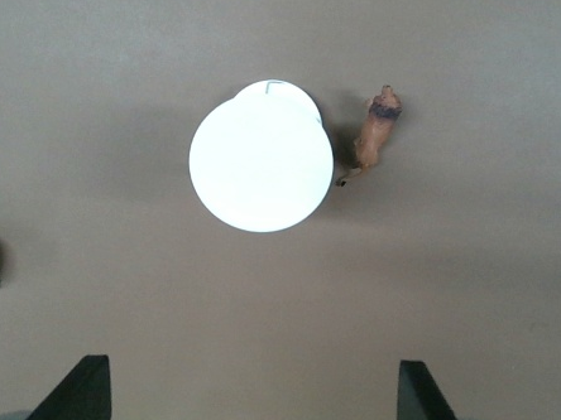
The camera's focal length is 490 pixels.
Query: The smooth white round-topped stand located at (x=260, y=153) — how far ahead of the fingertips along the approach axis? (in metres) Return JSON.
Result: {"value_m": 0.232}
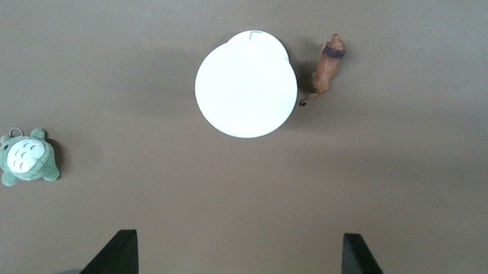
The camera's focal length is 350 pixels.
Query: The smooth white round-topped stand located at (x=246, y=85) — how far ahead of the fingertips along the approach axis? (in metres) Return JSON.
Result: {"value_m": 0.233}
